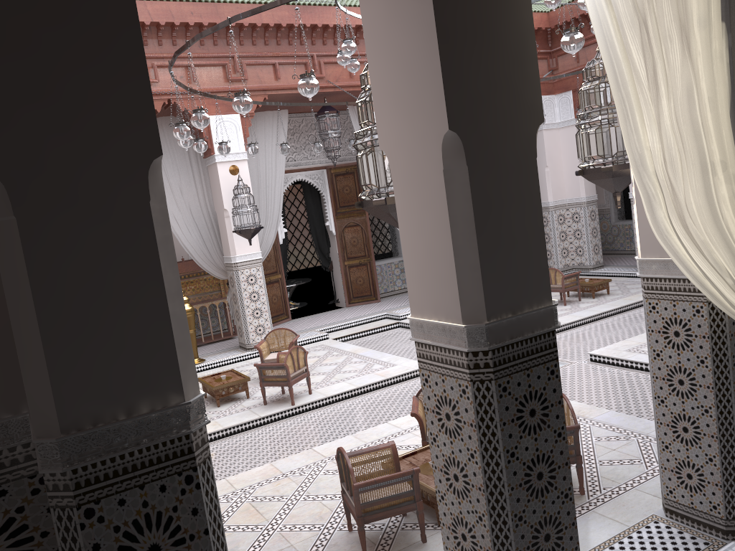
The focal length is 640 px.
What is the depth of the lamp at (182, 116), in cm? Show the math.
Endpoints: (172, 78), (189, 148)
Physical size ≈ 36.1 cm
Size in pixels = √((189 − 172)² + (148 − 78)²) = 72 px
Depth = focal length × physical size / size in pixels = 640 × 36.1 / 72 = 320.9 cm
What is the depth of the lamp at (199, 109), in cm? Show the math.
Endpoints: (191, 52), (194, 127)
Physical size ≈ 31.3 cm
Size in pixels = √((194 − 191)² + (127 − 52)²) = 75 px
Depth = focal length × physical size / size in pixels = 640 × 31.3 / 75 = 267.1 cm
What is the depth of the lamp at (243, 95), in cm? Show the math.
Endpoints: (231, 24), (236, 111)
Physical size ≈ 33.0 cm
Size in pixels = √((236 − 231)² + (111 − 24)²) = 87 px
Depth = focal length × physical size / size in pixels = 640 × 33.0 / 87 = 242.8 cm
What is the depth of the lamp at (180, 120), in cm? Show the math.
Endpoints: (170, 71), (188, 148)
Physical size ≈ 36.0 cm
Size in pixels = √((188 − 170)² + (148 − 71)²) = 79 px
Depth = focal length × physical size / size in pixels = 640 × 36.0 / 79 = 291.6 cm
